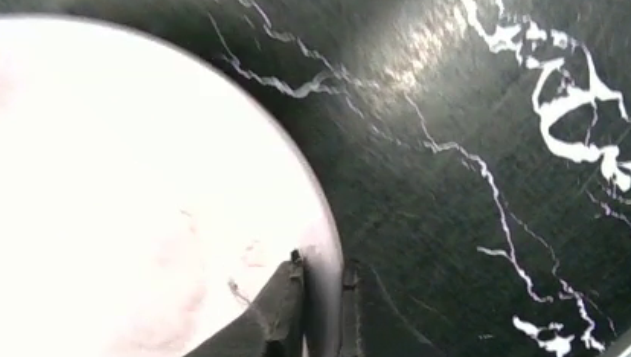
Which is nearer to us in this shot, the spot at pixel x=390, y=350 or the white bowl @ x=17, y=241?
Comparing the spot at pixel x=390, y=350 and the white bowl @ x=17, y=241, the smaller distance from the camera belongs to the spot at pixel x=390, y=350.

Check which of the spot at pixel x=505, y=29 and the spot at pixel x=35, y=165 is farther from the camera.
Of the two, the spot at pixel x=505, y=29 and the spot at pixel x=35, y=165, the farther is the spot at pixel x=505, y=29.

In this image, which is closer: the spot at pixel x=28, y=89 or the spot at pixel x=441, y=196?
Between the spot at pixel x=28, y=89 and the spot at pixel x=441, y=196, the one that comes first in depth is the spot at pixel x=28, y=89.

